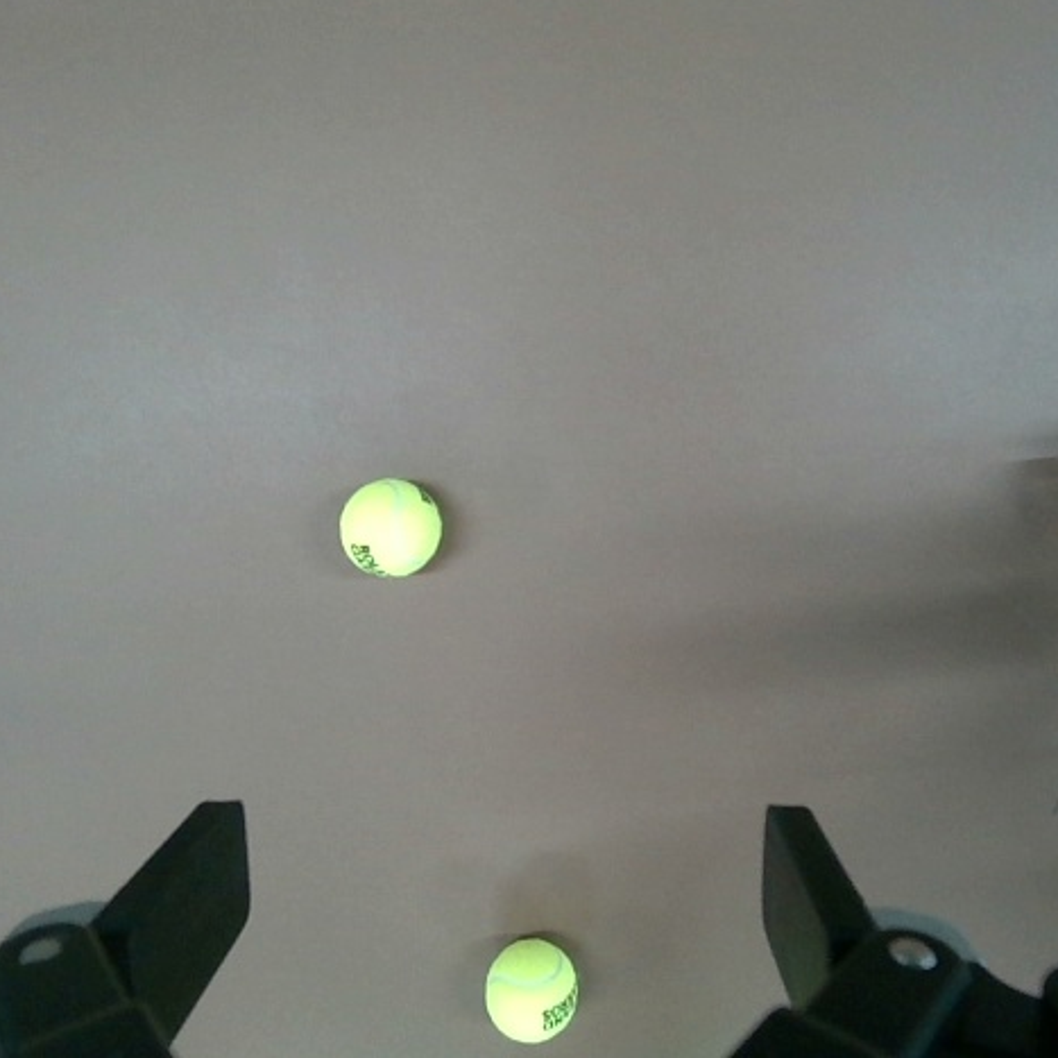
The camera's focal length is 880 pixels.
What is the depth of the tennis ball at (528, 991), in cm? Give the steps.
Real size ≈ 6.6 cm
Edge pixels: (485, 991), (576, 991)
Size in the image = 576 - 485 = 91 px
Depth = focal length * real size / size in the image = 880 * 6.6 / 91 = 63.8 cm
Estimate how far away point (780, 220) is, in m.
0.624
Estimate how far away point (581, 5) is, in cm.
60.7
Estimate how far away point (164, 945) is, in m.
0.121
